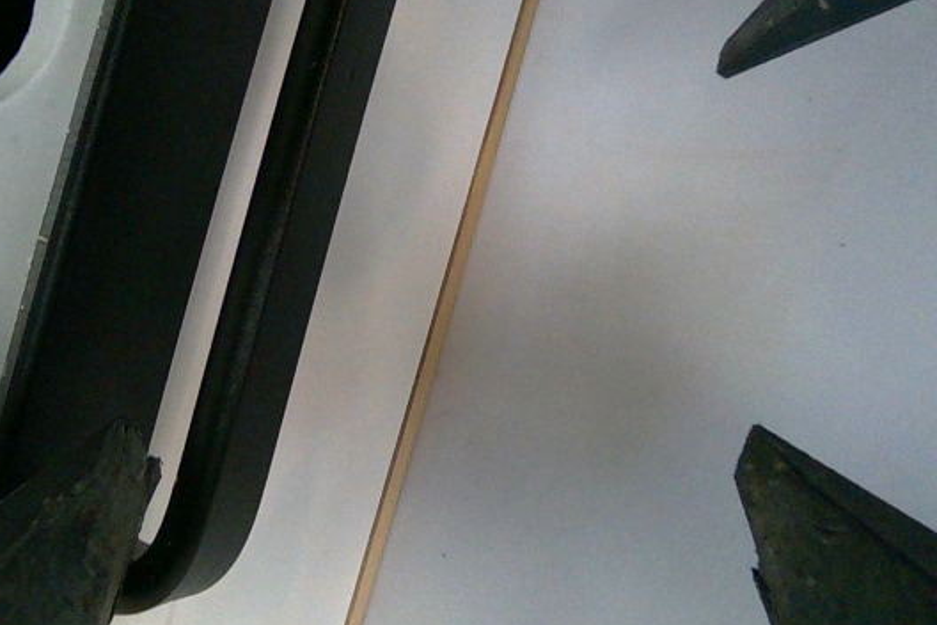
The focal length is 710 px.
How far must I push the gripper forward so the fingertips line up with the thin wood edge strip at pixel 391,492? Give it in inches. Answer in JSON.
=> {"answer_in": 3.9}
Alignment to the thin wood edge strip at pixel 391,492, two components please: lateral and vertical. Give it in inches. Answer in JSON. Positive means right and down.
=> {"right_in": -0.1, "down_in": 4.2}
